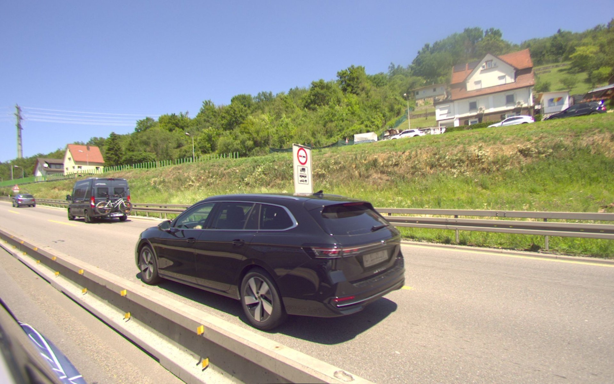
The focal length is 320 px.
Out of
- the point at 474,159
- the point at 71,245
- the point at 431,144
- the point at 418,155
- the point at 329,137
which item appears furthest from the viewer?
the point at 329,137

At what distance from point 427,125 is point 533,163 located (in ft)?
146

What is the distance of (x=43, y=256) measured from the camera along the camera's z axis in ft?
19.1

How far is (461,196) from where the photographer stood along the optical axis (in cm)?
2203

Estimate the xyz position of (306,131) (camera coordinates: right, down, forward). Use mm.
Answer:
(731, -11143, 60997)

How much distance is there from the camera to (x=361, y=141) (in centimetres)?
4071

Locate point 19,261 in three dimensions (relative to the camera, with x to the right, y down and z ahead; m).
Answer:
(-6.52, 1.58, 7.35)

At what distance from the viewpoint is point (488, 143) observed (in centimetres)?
2694

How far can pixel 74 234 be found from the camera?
13.0 meters

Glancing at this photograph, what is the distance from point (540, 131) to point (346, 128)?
36.7m

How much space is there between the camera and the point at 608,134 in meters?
22.5

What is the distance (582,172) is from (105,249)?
25.7 metres

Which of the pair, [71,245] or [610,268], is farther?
[71,245]

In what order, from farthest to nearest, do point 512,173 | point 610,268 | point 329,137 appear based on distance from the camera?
point 329,137 > point 512,173 > point 610,268

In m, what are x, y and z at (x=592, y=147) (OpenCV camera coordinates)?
(19.85, -2.92, 21.85)

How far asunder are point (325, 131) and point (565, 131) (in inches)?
1717

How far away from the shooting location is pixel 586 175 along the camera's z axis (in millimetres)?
20081

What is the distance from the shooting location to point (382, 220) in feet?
9.17

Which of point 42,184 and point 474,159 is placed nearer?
point 474,159

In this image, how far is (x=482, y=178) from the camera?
22404 mm

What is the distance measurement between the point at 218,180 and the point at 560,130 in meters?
34.1

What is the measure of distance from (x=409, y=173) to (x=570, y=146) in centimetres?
1115

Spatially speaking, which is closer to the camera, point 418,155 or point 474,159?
point 474,159
